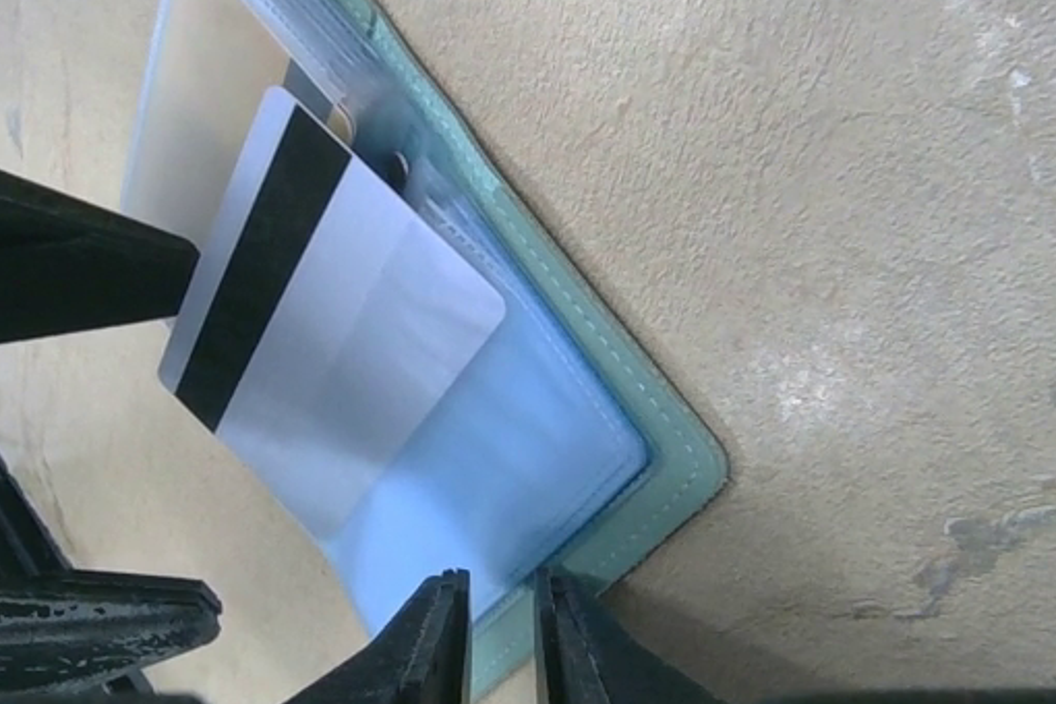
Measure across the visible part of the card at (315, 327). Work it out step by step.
Physical span ≈ 5.6 cm
Edge pixels: (212, 229), (419, 425)
Apparent span = √((419 - 212)² + (425 - 229)²) = 285 px
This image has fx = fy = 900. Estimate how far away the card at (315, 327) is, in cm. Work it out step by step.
Distance = focal length · physical span / apparent span = 900 · 5.6 / 285 = 17.7 cm
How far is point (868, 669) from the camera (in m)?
0.12
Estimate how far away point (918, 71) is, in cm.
9.9
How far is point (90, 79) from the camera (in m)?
0.26
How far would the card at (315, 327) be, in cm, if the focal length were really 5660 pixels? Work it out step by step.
Distance = focal length · physical span / apparent span = 5660 · 5.6 / 285 = 111.2 cm
